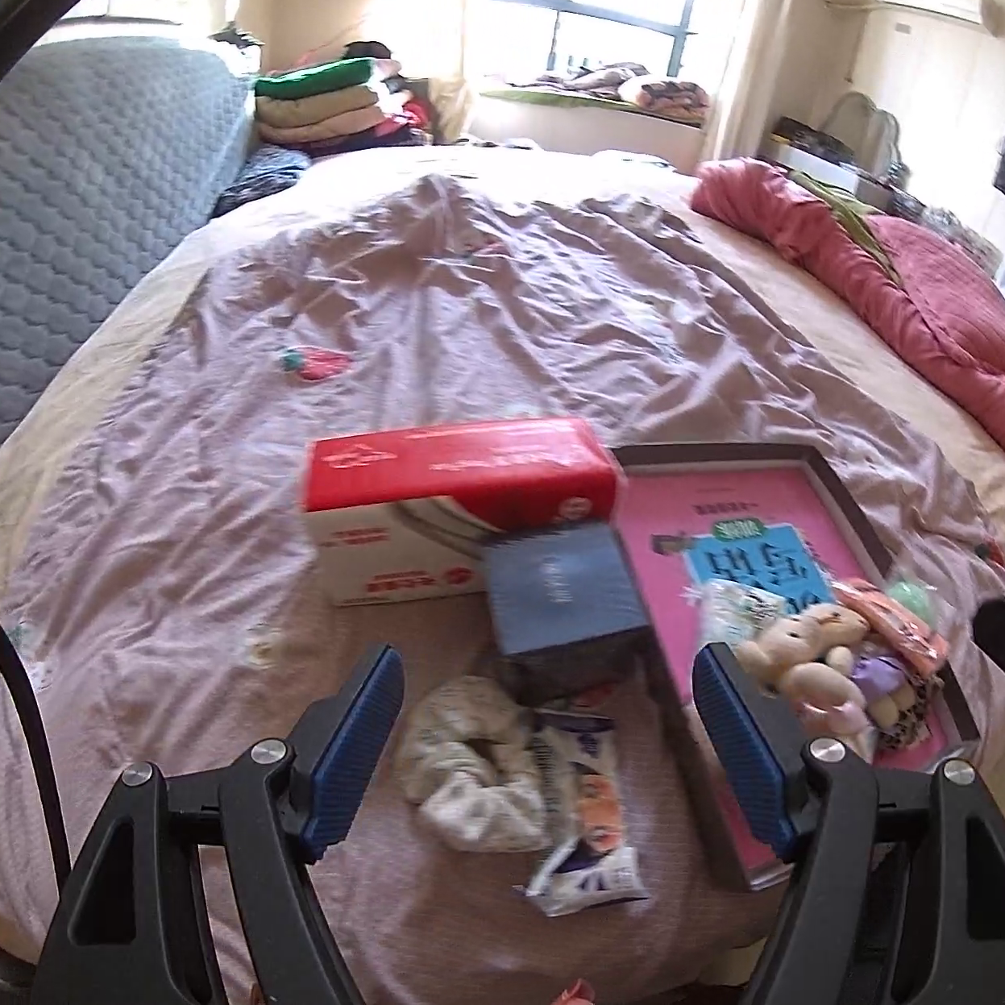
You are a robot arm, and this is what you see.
Estimate how far from the lens the dark blue box is. I need it in millimeters. -> roughly 235 millimeters
Tell me how wide the dark blue box is. I need it in millimeters. -> roughly 75 millimeters
What's the depth of the pale scrunchie at (483, 803) in this frame, in millimeters? -> roughly 191 millimeters
